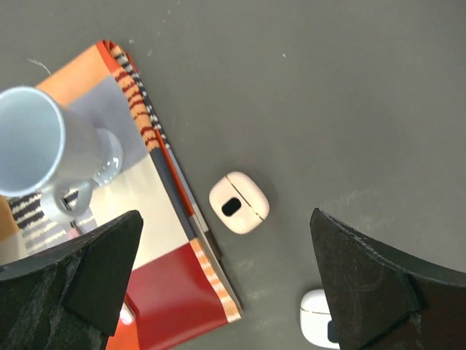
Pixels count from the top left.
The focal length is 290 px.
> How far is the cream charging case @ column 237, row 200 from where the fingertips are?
105 mm
